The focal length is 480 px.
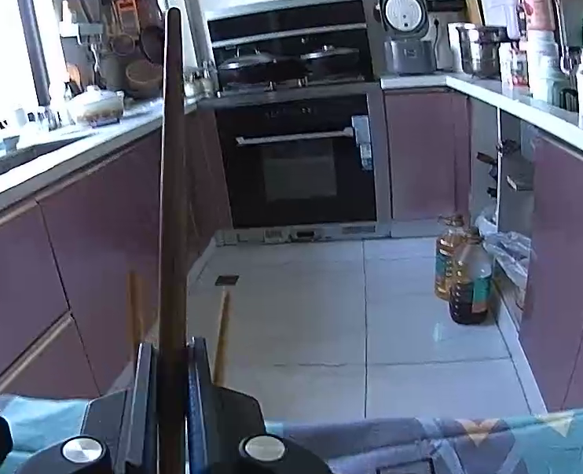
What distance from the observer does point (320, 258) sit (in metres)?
2.316

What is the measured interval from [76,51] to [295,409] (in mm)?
1912

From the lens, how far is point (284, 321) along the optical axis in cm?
183.3

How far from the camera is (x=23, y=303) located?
0.964 metres

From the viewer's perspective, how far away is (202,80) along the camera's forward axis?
2.546 m

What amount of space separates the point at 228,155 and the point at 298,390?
1298mm

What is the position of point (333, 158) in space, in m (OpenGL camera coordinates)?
(0.211, 0.375, -2.322)

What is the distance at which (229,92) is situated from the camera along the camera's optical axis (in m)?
2.350

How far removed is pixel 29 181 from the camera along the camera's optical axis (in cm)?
100.2

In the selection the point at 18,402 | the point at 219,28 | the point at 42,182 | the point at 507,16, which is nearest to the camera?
the point at 18,402

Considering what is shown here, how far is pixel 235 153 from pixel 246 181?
149mm

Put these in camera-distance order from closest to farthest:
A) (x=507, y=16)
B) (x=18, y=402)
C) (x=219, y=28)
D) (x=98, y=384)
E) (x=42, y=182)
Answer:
(x=18, y=402), (x=42, y=182), (x=98, y=384), (x=507, y=16), (x=219, y=28)

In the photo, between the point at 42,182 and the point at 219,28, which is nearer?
the point at 42,182

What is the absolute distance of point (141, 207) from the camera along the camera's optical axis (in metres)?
1.662

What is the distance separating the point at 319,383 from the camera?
4.890ft

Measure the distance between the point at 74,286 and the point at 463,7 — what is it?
2.420m

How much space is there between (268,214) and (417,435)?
2.180 meters

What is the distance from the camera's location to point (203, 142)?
92.10 inches

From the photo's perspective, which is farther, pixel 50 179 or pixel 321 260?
pixel 321 260

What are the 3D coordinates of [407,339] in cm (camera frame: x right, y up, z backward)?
(42.2, -35.5, -165.7)

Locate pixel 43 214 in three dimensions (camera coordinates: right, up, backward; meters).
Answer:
(-0.597, 0.055, -1.062)

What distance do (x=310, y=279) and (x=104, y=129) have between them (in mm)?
1083

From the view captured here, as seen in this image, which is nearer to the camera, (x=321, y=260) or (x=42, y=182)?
(x=42, y=182)
